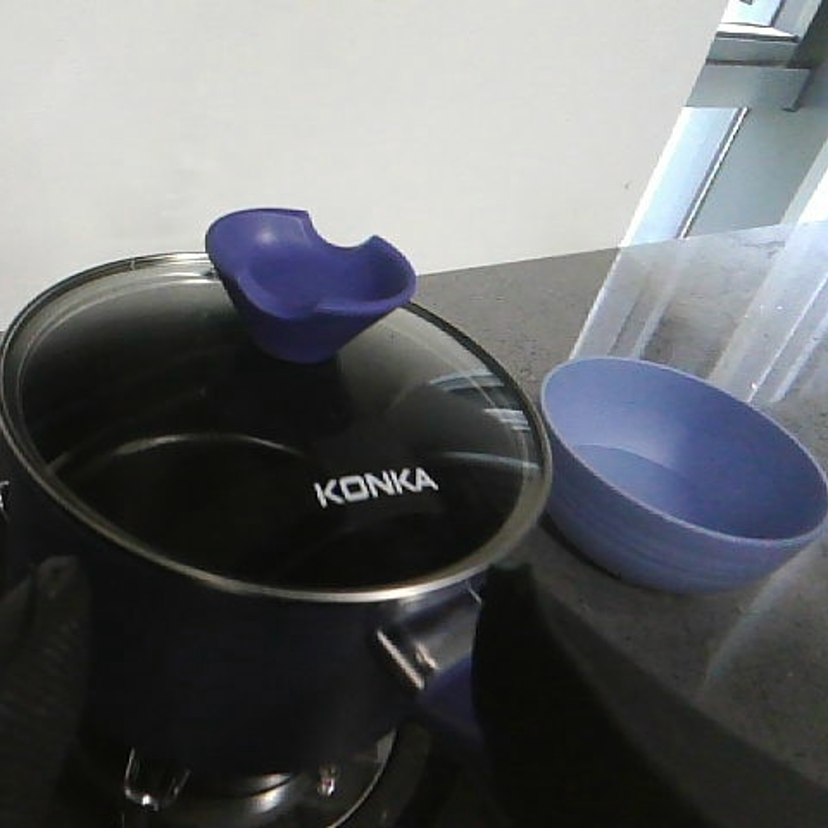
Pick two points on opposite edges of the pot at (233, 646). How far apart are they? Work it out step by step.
Real size ≈ 12.1 cm
Edge pixels: (12, 468), (473, 577)
Apparent size = √((473 - 12)² + (577 - 468)²) = 474 px
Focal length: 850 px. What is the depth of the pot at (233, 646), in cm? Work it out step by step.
Distance from the camera = focal length × real size / apparent size = 850 × 12.1 / 474 = 21.7 cm
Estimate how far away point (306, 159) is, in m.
0.559
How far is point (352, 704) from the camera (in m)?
0.231
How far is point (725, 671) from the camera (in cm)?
40.7
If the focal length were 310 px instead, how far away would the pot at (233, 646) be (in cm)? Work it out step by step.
Distance from the camera = focal length × real size / apparent size = 310 × 12.1 / 474 = 7.9 cm
